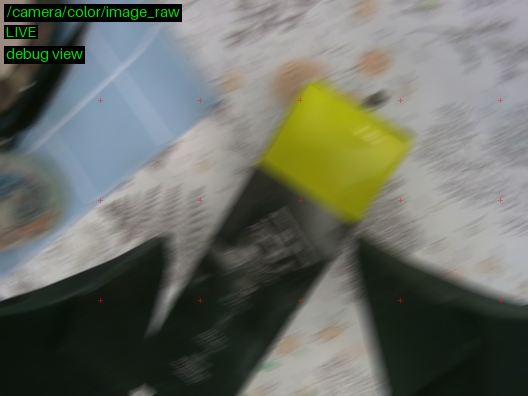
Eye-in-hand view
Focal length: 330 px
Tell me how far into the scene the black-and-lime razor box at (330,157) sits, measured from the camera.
5.5 inches.
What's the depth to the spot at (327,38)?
9.1 inches.
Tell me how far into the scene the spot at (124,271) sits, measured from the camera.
4.0 inches.
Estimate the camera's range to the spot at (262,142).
9.7 inches.
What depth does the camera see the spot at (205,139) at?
10.0 inches.
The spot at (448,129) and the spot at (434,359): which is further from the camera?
The spot at (448,129).
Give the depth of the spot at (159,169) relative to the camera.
10.3 inches.
